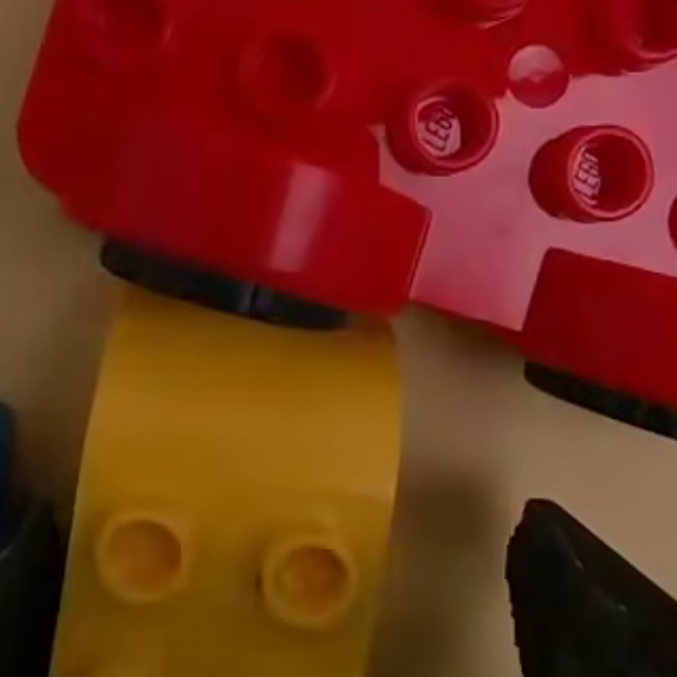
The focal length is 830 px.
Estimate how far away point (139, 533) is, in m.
0.079
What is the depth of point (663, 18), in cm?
8.2
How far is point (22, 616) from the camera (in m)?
0.081
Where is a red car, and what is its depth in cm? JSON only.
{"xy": [535, 77], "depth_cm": 8.2}
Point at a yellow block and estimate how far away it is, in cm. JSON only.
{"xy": [216, 548], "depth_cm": 7.9}
